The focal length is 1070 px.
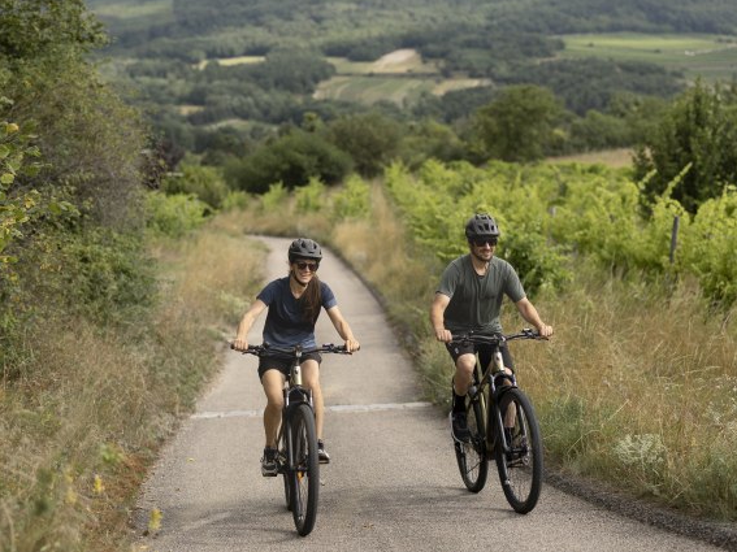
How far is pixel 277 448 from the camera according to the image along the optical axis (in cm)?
801

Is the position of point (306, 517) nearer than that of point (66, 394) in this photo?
Yes

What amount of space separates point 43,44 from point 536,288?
24.7 ft

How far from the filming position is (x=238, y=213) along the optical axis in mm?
61604

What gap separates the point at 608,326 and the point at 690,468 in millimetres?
5398

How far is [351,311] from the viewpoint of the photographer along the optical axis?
71.8 ft

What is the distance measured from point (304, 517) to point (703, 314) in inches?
285

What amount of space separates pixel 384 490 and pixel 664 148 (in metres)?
18.5

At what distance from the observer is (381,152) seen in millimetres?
78815

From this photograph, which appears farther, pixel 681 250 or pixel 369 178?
pixel 369 178

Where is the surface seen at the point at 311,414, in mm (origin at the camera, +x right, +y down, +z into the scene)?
(-392, 954, 7329)

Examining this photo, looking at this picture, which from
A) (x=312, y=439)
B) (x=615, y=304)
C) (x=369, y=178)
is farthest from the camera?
(x=369, y=178)

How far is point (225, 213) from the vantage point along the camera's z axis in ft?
209

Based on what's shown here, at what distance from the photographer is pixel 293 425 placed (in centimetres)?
756

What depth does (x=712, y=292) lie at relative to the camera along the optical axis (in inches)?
547

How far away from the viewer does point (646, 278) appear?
15893 millimetres

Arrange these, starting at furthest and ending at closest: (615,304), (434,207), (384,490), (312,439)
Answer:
1. (434,207)
2. (615,304)
3. (384,490)
4. (312,439)

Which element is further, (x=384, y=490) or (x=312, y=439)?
(x=384, y=490)

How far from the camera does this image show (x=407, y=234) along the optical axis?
31.2m

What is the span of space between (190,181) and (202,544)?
61.4m

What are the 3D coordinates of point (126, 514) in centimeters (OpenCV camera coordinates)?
(-177, 175, 787)

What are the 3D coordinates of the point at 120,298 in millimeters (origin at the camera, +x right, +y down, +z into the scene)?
(-3244, 289, 14045)

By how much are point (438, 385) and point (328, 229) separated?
33.3 m
